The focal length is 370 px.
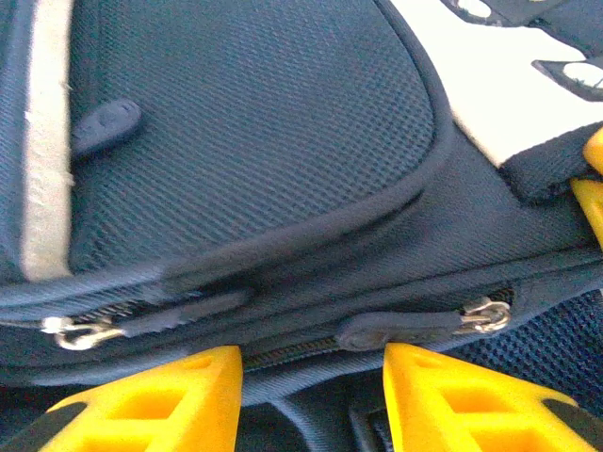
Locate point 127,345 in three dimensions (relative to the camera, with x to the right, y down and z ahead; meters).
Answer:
(-0.043, 0.029, 0.088)

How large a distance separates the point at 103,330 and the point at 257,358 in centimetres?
3.6

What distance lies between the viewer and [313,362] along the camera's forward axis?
9.8cm

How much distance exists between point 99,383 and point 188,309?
0.038 m

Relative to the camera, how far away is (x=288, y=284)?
0.282 feet

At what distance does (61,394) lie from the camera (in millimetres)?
100

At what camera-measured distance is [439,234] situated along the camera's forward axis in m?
0.092

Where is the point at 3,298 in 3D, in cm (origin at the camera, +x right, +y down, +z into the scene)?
(-5.9, 1.4, 7.1)

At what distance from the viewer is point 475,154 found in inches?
4.21

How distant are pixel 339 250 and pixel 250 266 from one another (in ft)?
0.069

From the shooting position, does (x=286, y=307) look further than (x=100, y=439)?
Yes

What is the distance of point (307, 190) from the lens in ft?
0.277

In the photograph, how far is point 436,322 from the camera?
0.090 metres

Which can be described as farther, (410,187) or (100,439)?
(410,187)

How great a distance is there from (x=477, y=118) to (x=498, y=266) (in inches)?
1.81

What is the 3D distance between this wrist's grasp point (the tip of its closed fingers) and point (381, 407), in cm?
3.3

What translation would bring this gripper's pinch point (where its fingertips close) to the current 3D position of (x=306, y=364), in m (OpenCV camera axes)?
(-0.001, 0.002, 0.006)

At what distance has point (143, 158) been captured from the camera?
8.7cm

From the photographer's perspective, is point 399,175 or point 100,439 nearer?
point 100,439

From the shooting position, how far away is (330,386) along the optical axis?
111mm

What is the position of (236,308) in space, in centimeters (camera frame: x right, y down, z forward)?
(-1.6, 1.9, 8.6)

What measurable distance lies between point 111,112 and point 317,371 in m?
0.084

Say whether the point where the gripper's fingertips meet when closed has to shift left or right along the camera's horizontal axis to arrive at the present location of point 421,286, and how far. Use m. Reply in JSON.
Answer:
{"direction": "right", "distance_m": 0.026}
